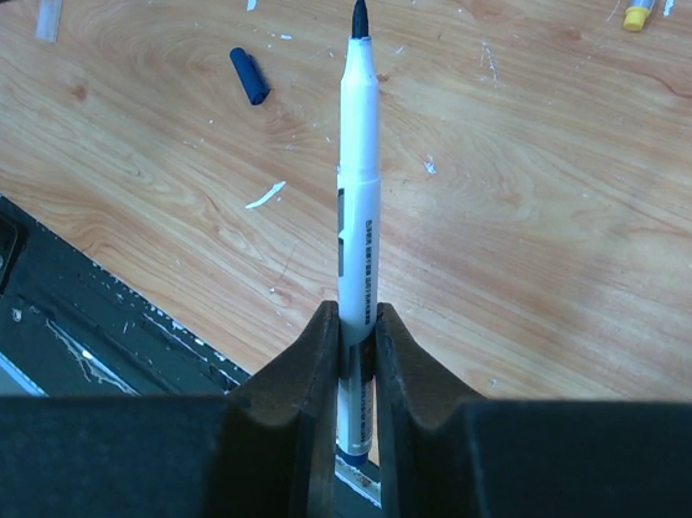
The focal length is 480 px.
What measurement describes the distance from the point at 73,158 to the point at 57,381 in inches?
7.16

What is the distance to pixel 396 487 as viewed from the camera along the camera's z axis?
7.3 centimetres

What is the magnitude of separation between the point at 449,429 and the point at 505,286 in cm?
22.6

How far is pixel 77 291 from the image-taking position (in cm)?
39.3

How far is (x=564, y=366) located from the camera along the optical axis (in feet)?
0.79

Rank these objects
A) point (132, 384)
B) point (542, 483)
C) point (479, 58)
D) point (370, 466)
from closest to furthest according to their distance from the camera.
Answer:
point (542, 483) → point (479, 58) → point (370, 466) → point (132, 384)

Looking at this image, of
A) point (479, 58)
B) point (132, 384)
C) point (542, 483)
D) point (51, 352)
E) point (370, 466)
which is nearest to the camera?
point (542, 483)

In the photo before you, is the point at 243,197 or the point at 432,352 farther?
the point at 243,197

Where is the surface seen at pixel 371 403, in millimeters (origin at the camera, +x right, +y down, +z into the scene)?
(7, 41, 138)

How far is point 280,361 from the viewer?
9.8cm

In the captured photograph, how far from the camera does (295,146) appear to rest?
31.2 centimetres

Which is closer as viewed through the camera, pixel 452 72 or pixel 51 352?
pixel 452 72

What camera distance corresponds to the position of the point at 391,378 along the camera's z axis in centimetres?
9.0

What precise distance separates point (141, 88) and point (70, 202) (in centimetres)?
11.4

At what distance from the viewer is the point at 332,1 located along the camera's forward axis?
30.3cm

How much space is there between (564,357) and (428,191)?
11.4 centimetres

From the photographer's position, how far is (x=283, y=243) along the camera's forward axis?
313mm

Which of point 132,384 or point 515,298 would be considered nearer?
point 515,298

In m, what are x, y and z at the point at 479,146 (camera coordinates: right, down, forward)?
(0.074, -0.062, 0.262)

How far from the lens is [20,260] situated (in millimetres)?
423

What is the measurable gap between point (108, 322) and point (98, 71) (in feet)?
0.67

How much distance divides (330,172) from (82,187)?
8.87 inches

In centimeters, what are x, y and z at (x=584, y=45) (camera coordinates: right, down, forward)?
(12.3, -11.0, 24.1)
